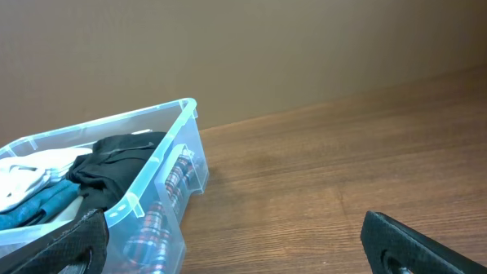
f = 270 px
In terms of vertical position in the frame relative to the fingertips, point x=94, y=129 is further up.
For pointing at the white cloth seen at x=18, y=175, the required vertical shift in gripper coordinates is down.
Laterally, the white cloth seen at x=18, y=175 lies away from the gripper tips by 289 millimetres left.
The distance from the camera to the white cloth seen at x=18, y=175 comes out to 337 millimetres.
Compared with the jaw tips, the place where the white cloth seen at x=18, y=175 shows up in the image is higher.
